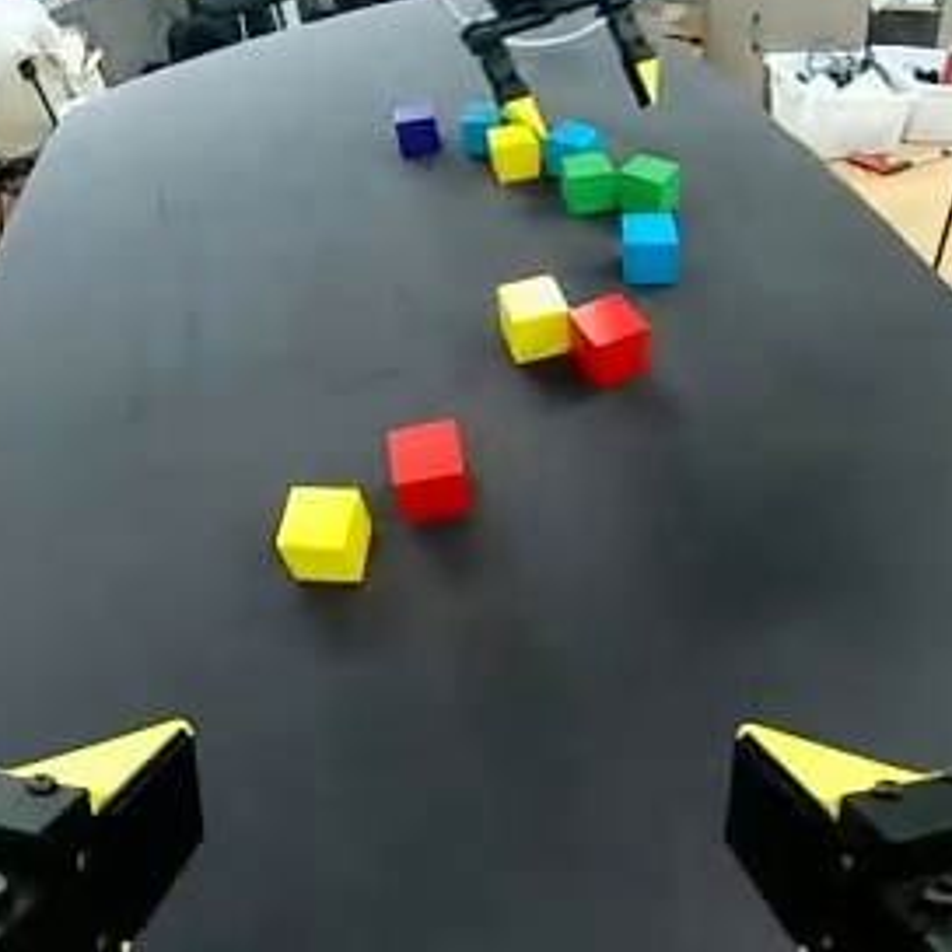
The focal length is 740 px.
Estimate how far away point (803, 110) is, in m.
1.665
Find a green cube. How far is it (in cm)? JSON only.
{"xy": [649, 180], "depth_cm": 42.7}
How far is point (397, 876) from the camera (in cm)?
23.8
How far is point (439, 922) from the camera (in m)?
0.226
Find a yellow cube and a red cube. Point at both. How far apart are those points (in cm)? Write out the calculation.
Yellow cube: at (330, 523), depth ≈ 30.2 cm
Red cube: at (432, 477), depth ≈ 31.0 cm
Difference across the image ≈ 4.6 cm
Depth difference = 31.0 - 30.2 = 0.8 cm
Distance = √(difference across the image² + depth difference²) = √(4.6² + 0.8²) = 4.7 cm
